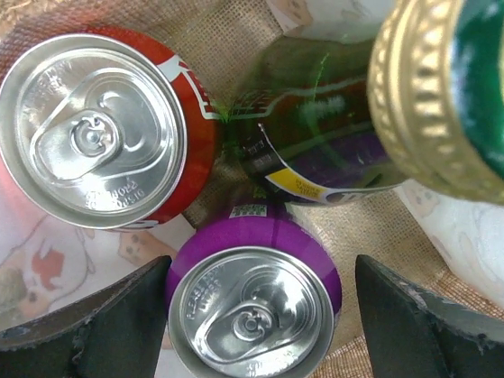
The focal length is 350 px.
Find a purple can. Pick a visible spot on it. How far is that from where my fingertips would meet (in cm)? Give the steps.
Where the fingertips would meet: at (262, 261), depth ≈ 14.9 cm
Purple can: at (255, 292), depth ≈ 10.3 cm
Forward = object depth - fingertip depth = 10.3 - 14.9 = -4.6 cm
Right of the fingertips ≈ -0.1 cm
Down from the fingertips ≈ 0.3 cm
Straight-line distance = √(forward² + right² + down²) = √((-4.6)² + (-0.1)² + 0.3²) = 4.6 cm
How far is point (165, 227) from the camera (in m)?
0.192
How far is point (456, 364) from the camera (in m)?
0.068
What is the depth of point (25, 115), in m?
0.093
